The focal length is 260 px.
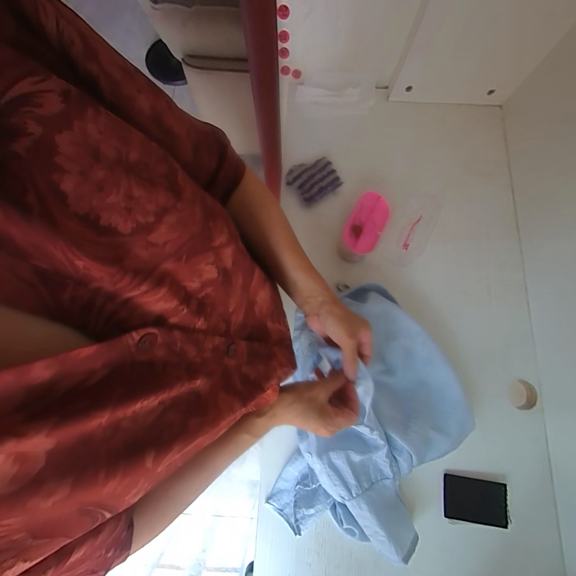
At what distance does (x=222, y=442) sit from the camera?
308mm

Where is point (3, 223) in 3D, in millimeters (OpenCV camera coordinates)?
(-136, -31, 124)

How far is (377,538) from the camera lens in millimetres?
406

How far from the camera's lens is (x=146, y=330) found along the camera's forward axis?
0.589 ft

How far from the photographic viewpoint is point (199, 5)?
30.13 inches

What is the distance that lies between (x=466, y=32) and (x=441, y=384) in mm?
701

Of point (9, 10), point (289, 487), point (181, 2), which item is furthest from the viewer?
point (181, 2)

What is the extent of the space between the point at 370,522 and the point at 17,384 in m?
0.498

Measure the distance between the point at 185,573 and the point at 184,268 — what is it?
5.916 ft

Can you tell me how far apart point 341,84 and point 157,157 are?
2.121ft

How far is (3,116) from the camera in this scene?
0.127 m

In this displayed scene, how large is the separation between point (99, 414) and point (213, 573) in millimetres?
1820

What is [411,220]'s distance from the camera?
48.9 cm

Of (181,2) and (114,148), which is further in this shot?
(181,2)

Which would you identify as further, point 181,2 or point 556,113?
point 181,2

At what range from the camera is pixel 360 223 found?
503mm

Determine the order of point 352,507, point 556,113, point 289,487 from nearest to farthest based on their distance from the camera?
point 352,507 < point 289,487 < point 556,113

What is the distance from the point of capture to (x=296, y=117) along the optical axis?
64.4 cm

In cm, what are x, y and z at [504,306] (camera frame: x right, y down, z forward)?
(44.9, 3.9, 53.6)

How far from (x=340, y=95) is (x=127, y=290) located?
0.678 metres

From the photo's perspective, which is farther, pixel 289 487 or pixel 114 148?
pixel 289 487

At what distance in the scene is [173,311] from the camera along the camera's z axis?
0.632 ft

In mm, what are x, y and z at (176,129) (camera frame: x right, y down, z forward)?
(-93, -133, 217)
